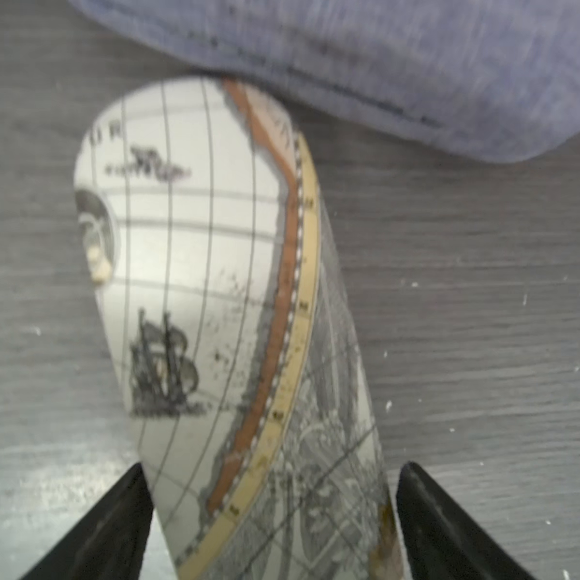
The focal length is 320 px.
Query: Which way and how far, horizontally and vertically, to line the fingers up with the map-print case at (195, 282)?
[a] left by 0.018 m and down by 0.061 m [b] left by 0.018 m and up by 0.061 m
Result: b
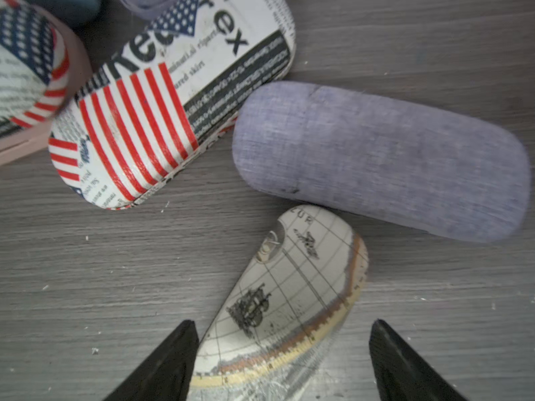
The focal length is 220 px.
Query: Which way and how far, horizontally and vertically, to line the fingers up with the lilac case at (380, 160)?
[a] right by 0.046 m and up by 0.055 m [b] left by 0.046 m and down by 0.055 m [c] left by 0.046 m and up by 0.055 m [d] right by 0.046 m and down by 0.055 m
Result: a
